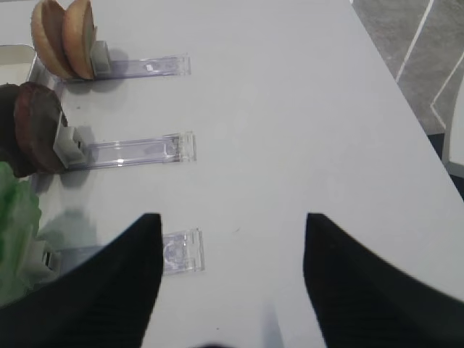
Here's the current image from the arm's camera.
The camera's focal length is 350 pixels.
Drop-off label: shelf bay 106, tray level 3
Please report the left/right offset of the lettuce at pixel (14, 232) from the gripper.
left by 0.143 m
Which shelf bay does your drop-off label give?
Bay 106
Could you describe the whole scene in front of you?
A mostly empty white tabletop fills the view, with grey floor visible past its right edge. Along the left are tan, dark brown and green pieces that look like sandwich fillings and bread, next to small white blocks and clear strips. Two dark, out-of-focus gripper fingers reach in from the bottom.
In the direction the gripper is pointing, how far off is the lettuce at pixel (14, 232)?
roughly 0.097 m
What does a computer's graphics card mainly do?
It processes and renders the images shown on the screen.
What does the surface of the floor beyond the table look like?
Speckled grey
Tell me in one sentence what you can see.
I see a white table with what look like toy food pieces along its left side, and my blurry gripper fingers at the bottom.
